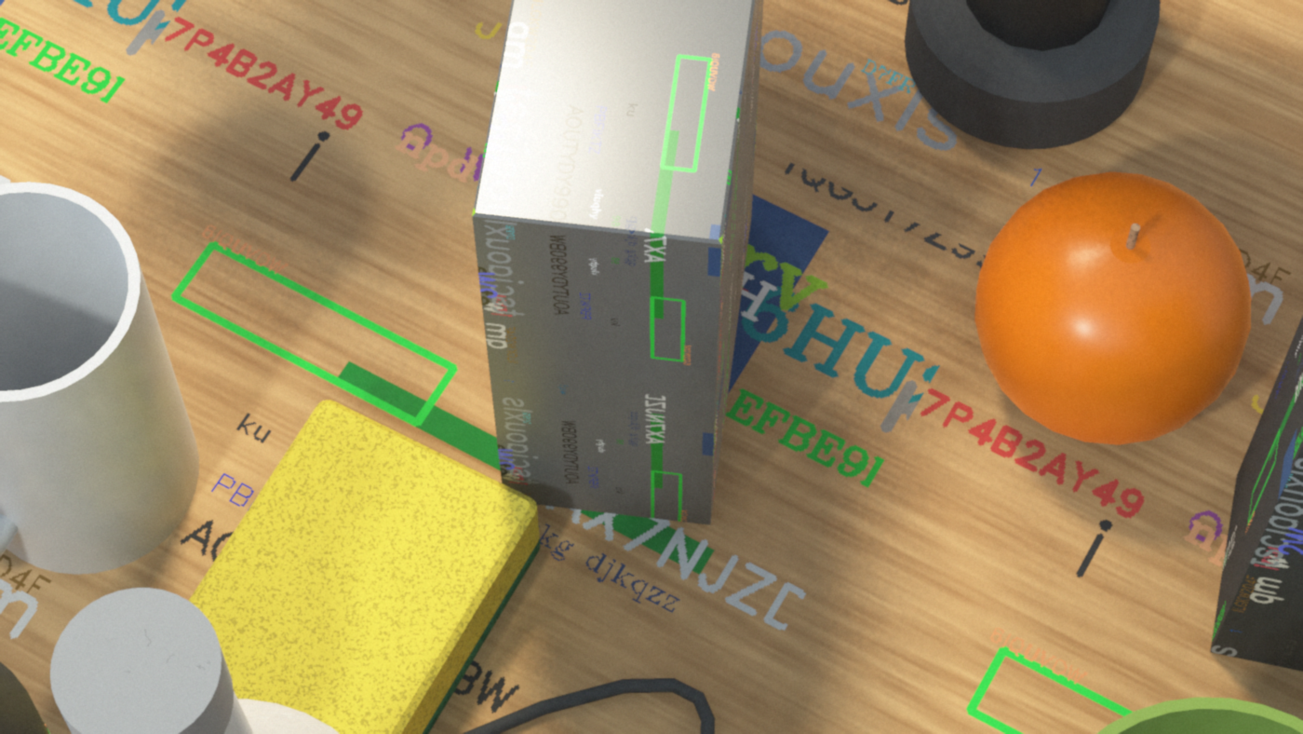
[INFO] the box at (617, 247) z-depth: 71.5 centimeters
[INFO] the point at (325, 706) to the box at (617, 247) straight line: 16.8 centimeters
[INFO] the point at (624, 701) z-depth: 82.9 centimeters
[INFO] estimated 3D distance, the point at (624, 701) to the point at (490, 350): 11.9 centimeters
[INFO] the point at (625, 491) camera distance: 84.1 centimeters
